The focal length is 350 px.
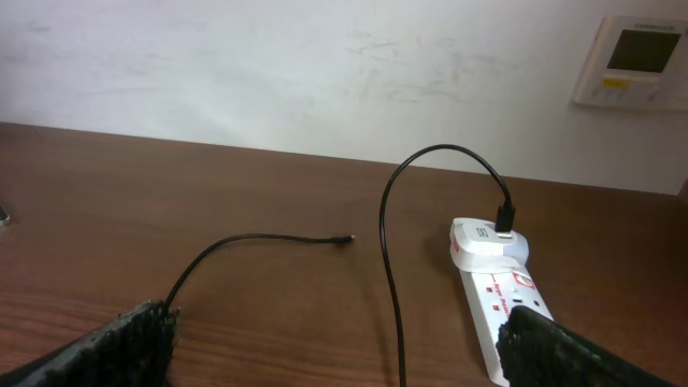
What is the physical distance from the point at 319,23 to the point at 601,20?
400mm

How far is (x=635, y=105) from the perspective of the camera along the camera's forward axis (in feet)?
1.722

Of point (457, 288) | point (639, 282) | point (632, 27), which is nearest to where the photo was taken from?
point (457, 288)

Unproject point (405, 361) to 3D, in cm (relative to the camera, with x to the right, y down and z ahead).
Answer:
(5.2, 13.5, 27.8)

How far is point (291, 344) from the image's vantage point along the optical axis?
0.927ft

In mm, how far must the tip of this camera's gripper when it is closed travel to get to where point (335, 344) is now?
211

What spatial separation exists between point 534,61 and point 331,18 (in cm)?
31.1

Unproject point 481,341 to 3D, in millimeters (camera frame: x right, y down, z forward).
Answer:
(118, 125, 291)

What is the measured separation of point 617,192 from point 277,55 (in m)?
0.612

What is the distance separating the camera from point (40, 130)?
63.5cm

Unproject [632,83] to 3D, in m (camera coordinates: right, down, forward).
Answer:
(0.430, -0.161, 0.509)

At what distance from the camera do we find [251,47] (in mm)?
550

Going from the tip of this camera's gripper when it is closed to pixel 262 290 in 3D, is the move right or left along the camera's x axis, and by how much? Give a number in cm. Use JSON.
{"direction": "left", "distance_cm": 7.4}

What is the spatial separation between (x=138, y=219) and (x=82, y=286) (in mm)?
112

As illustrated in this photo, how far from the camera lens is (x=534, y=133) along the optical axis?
572mm

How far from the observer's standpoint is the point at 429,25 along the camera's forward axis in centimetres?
51.1

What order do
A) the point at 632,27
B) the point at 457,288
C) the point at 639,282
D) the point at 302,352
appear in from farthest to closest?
the point at 632,27 → the point at 639,282 → the point at 457,288 → the point at 302,352

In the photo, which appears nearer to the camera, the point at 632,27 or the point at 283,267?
the point at 283,267

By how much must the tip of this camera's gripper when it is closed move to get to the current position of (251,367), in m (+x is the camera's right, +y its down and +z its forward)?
(-0.068, 0.097, 0.168)

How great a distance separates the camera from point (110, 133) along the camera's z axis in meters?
0.645

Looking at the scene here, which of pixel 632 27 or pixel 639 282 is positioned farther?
pixel 632 27

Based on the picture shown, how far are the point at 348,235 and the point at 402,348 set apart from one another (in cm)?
16.0

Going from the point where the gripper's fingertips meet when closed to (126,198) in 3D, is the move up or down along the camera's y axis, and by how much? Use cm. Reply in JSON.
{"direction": "up", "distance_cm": 2.7}

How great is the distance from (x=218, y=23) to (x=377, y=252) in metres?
0.426

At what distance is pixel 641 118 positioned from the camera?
1.786 feet

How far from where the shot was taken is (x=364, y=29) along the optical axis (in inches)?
20.55
